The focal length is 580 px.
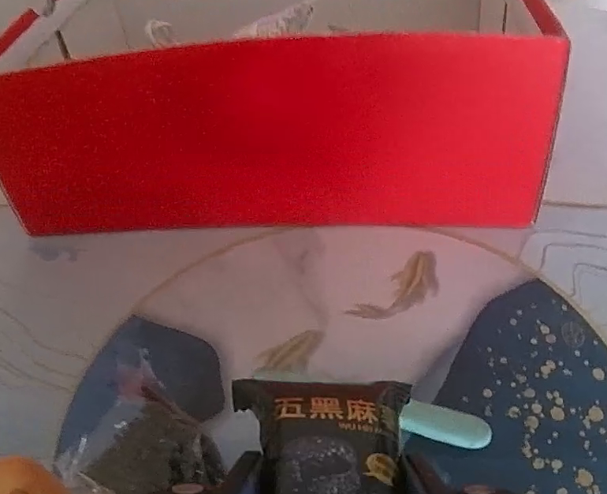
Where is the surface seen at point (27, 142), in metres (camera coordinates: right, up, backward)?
(-0.134, 0.054, -0.262)

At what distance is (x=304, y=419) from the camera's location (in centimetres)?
13.0

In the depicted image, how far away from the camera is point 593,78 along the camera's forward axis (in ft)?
1.244

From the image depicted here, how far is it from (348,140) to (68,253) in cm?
16.3

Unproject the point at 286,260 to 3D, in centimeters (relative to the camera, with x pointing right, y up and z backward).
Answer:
(-0.8, -0.6, -28.0)

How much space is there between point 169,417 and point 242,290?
8.2 cm

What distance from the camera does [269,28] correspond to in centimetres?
27.9

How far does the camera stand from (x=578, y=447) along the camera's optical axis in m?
0.197

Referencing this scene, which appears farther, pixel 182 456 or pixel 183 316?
pixel 183 316

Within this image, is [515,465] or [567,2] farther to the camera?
[567,2]

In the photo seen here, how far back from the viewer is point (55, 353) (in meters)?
0.257

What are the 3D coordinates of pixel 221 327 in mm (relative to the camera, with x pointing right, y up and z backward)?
(-36, -35, -256)

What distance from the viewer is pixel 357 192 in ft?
0.898

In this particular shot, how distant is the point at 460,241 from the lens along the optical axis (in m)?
0.277

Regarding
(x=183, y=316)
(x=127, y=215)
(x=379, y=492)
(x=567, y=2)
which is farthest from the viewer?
(x=567, y=2)

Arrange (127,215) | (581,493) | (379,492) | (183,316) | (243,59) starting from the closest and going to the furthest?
1. (379,492)
2. (581,493)
3. (243,59)
4. (183,316)
5. (127,215)

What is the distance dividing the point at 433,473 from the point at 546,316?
0.515 feet

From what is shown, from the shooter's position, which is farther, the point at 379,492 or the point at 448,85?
the point at 448,85

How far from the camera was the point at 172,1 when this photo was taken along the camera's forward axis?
409mm

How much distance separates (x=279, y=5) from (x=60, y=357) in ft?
0.955

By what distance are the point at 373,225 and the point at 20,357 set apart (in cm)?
18.5

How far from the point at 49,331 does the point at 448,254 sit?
7.72 inches

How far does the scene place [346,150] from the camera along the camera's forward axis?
255 millimetres
